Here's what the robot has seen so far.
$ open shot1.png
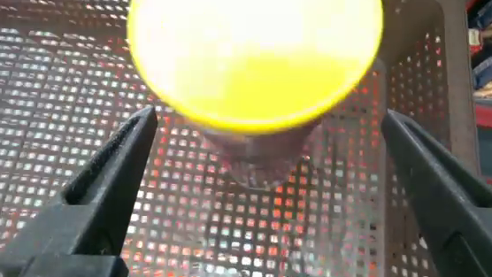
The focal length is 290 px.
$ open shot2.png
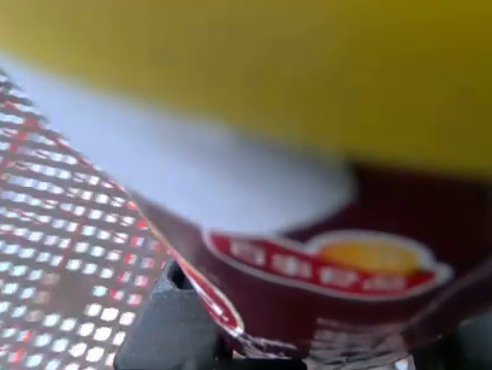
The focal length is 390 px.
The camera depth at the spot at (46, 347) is 23.5 cm.
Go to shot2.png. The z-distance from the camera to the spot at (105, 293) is 24.3 cm.
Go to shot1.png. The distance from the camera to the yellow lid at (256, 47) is 7.6 cm.
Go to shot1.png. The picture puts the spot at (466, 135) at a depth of 20.2 cm.
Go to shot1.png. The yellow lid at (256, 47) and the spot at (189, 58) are 1.8 cm apart.
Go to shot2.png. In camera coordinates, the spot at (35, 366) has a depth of 23.1 cm.
